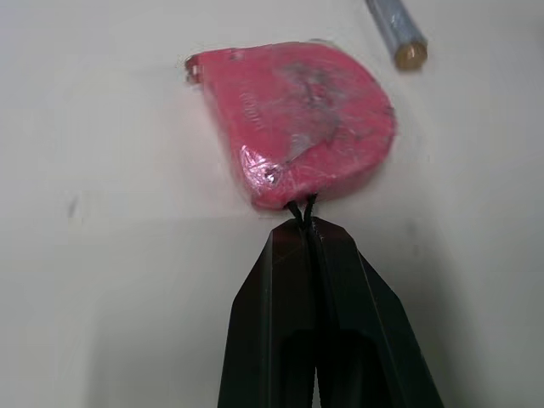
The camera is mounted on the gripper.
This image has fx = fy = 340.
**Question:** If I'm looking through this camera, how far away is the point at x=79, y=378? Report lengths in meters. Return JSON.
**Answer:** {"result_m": 0.080}

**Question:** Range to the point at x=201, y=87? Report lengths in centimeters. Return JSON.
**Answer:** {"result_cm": 12.0}

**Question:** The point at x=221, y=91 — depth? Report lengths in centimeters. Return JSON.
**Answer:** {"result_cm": 10.2}

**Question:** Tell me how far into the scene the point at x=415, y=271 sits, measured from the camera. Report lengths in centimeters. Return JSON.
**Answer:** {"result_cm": 10.3}

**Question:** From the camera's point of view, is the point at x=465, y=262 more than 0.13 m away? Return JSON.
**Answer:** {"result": false}

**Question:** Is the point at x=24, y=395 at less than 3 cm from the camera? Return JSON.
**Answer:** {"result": false}

